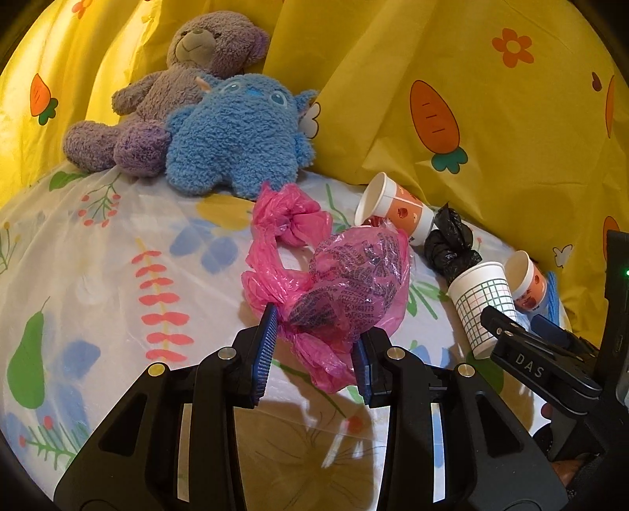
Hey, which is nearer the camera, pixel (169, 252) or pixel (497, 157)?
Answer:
Pixel (169, 252)
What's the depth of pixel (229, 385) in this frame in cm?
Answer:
6.4 cm
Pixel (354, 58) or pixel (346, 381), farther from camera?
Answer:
Pixel (354, 58)
